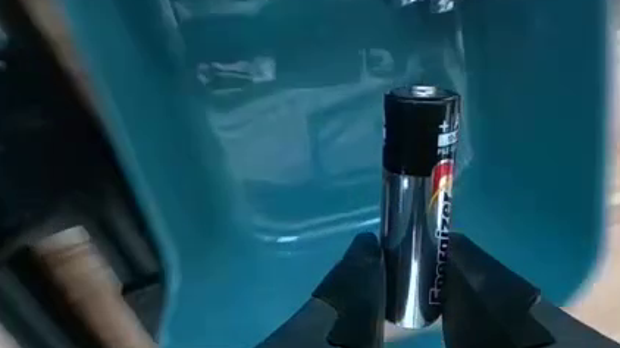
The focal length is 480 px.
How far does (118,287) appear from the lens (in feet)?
0.68

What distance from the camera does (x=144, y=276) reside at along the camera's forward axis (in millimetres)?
204

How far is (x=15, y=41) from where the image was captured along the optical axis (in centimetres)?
17.3

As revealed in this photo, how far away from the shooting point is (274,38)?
0.628ft

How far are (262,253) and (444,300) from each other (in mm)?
142

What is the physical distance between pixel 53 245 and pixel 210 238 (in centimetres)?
6.8

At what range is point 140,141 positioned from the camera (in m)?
0.18

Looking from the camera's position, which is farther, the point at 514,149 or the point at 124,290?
the point at 124,290

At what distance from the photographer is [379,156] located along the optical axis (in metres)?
0.21

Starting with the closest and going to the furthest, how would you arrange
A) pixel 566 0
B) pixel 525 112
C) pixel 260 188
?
pixel 566 0 → pixel 525 112 → pixel 260 188

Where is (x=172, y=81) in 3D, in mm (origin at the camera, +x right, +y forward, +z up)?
(-52, 194, 36)

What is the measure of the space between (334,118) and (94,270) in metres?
0.13

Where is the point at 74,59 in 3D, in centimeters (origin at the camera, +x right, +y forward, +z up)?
(-8.7, 19.0, 4.3)

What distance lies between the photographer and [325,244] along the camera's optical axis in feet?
0.73

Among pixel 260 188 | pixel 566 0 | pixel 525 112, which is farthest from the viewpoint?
pixel 260 188

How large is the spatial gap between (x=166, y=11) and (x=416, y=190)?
13.9 centimetres

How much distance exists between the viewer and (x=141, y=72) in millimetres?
182

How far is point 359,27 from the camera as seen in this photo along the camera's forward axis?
0.622ft

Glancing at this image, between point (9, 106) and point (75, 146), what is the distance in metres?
0.02

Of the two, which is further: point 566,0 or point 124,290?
point 124,290

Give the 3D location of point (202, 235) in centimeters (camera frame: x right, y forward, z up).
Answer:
(-4.5, 21.0, -2.6)

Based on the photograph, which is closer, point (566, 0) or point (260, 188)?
point (566, 0)

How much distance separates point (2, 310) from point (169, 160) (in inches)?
3.77
